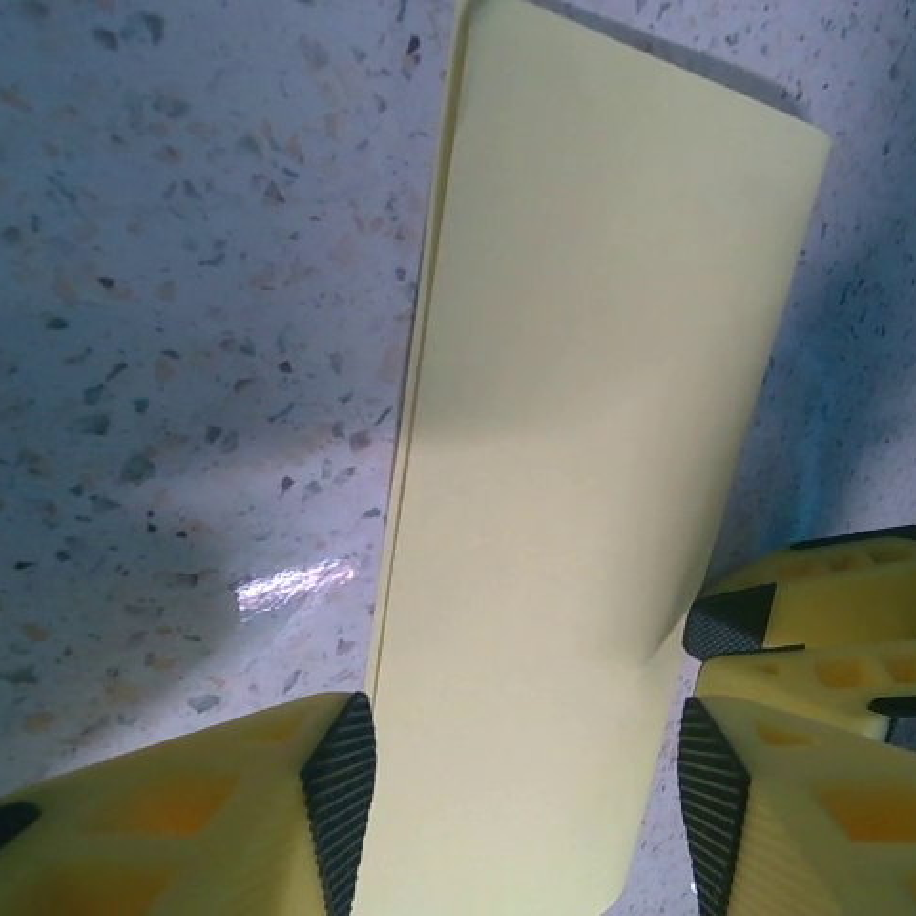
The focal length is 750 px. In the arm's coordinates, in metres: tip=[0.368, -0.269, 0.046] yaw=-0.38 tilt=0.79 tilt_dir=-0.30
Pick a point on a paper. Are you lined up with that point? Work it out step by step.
Paper: at (623, 201)
Going straight down, the gripper lands at: (373, 616)
Offset right in the image ~ 0.055 m
Offset up in the image ~ 0.057 m
Image right, in the arm's axes = (cos(yaw), sin(yaw)) = (cos(-0.38), sin(-0.38)) = (0.929, -0.371)
Image up, in the arm's axes = (-sin(yaw), cos(yaw)) = (0.371, 0.929)
Move = offset right * image right + offset up * image up = 0.055 * (0.929, -0.371) + 0.057 * (0.371, 0.929) = (0.072, 0.033) m
Target = tip + move = (0.368, -0.269) + (0.072, 0.033) = (0.440, -0.236) m
Distance to move = sqrt(0.072**2 + 0.033**2) = 0.079 m
Lined up (within 0.02 m)? 0.079 >= 0.02, so no
